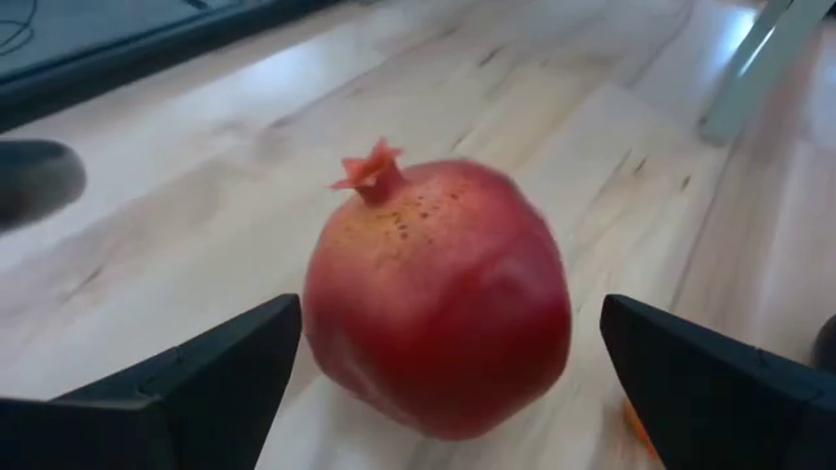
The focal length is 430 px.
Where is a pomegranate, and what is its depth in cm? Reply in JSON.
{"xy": [436, 308], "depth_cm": 9.3}
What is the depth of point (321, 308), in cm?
10.9
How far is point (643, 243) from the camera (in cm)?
21.2
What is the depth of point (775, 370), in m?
0.066
